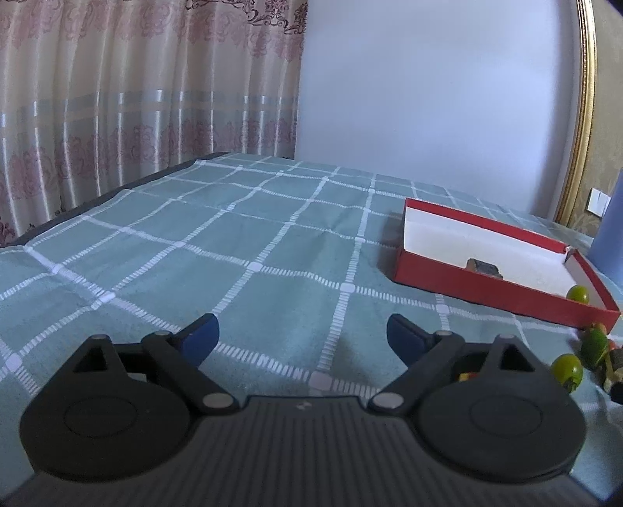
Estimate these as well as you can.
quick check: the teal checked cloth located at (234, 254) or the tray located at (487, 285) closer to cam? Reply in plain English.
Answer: The nearer one is the tray.
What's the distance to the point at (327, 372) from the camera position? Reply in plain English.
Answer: I'd say 168 mm.
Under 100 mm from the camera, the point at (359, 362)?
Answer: no
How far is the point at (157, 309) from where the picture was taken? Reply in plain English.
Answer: It's about 194 mm away.
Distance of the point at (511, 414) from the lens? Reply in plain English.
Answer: 45 mm or so.
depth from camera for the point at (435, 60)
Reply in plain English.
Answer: Roughly 877 mm from the viewpoint.
